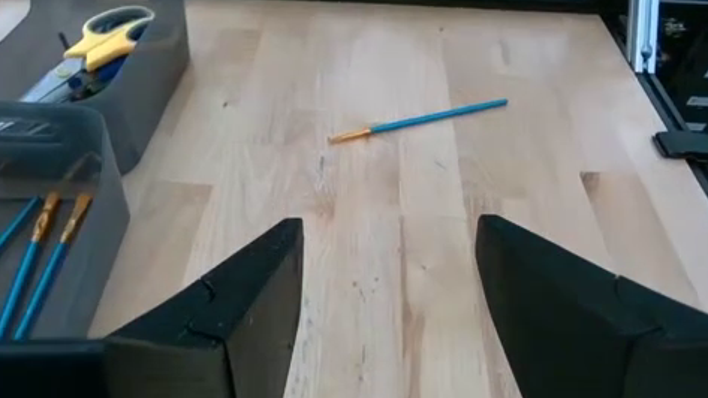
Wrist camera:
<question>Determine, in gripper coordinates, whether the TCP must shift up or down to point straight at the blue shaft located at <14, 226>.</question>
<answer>Go down.</answer>
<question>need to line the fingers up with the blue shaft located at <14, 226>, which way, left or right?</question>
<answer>For the blue shaft located at <14, 226>, it's left.</answer>
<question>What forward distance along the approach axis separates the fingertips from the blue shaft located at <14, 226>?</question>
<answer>Close to 0.194 m.</answer>
